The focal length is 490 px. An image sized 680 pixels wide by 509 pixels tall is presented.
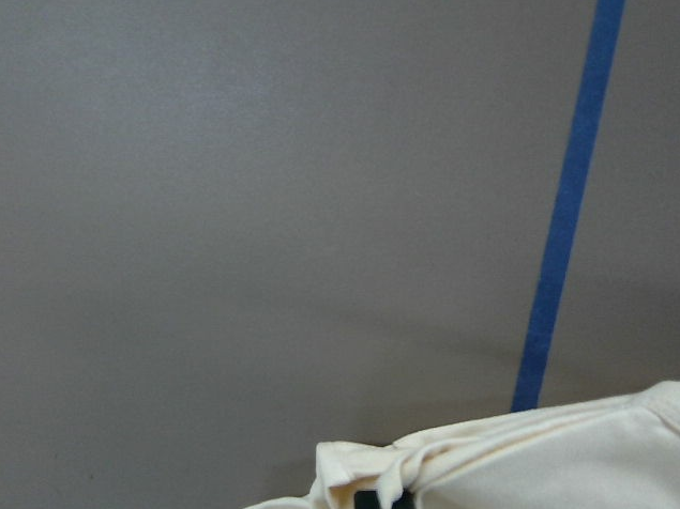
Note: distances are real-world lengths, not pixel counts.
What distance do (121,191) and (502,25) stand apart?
0.18 m

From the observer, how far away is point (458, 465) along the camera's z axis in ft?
0.62

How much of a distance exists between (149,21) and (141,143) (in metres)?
0.06

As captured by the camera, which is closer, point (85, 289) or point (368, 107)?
point (368, 107)

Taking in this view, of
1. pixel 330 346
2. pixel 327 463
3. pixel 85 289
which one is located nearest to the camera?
pixel 327 463

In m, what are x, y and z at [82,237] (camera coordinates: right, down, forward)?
(-0.121, -0.008, 0.234)

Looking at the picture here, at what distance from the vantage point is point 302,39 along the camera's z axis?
0.690ft

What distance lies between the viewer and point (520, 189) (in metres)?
0.20

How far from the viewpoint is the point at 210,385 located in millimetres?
226

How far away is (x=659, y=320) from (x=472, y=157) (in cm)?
9.5

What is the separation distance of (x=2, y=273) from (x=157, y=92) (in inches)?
4.70

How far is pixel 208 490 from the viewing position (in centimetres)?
22.9

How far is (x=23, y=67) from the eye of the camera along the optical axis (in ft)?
0.77

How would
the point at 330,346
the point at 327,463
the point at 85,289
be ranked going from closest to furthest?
1. the point at 327,463
2. the point at 330,346
3. the point at 85,289

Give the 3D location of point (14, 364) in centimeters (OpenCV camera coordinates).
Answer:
(-16.1, 5.4, 24.5)

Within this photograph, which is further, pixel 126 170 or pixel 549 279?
pixel 126 170

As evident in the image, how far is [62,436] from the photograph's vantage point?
242mm

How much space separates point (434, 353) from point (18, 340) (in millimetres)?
201

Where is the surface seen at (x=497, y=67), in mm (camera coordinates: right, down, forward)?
(63, -75, 197)

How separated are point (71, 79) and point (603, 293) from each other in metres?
0.25

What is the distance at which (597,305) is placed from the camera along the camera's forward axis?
19.4 cm

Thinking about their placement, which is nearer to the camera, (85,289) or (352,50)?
(352,50)

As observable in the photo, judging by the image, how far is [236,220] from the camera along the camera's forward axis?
0.22 m
